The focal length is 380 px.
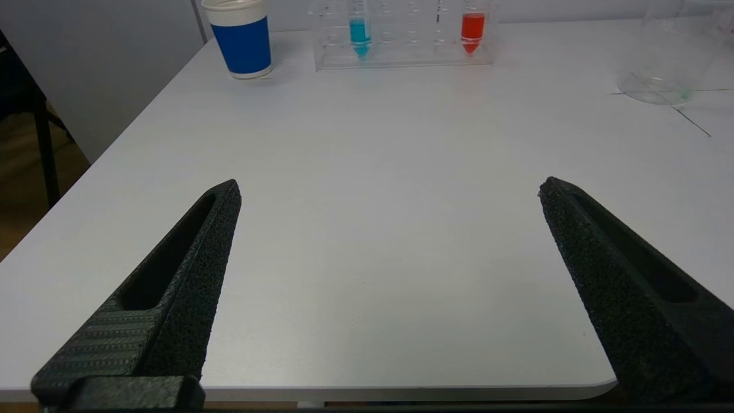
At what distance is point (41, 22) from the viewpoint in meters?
0.732

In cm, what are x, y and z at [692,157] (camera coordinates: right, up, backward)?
(28.5, 4.3, -33.2)

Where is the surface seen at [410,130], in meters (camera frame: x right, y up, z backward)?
(0.044, 0.077, -0.385)

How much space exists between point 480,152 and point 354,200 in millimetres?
130

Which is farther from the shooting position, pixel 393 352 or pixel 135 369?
pixel 393 352

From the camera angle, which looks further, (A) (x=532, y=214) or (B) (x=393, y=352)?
(A) (x=532, y=214)

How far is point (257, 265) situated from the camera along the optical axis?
26.7 cm

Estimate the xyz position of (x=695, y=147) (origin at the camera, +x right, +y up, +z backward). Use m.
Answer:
(0.296, 0.054, -0.342)

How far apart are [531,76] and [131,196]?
0.455 meters

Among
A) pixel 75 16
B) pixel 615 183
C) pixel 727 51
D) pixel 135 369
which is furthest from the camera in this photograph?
pixel 75 16

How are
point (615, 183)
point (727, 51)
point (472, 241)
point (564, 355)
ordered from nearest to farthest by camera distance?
point (564, 355) → point (472, 241) → point (615, 183) → point (727, 51)

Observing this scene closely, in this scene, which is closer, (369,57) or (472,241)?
(472,241)

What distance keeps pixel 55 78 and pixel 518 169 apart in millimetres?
990

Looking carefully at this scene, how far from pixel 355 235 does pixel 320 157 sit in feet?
0.353

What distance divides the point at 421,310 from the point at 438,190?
0.375ft

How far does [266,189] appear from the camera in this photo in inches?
12.90

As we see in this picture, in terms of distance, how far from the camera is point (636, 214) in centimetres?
28.6

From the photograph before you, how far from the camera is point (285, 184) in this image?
330mm

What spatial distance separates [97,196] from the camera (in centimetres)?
33.2

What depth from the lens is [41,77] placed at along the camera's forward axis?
83.4 centimetres

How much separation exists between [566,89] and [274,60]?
382mm

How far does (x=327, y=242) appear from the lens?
280mm

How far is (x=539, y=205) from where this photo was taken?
0.297 metres
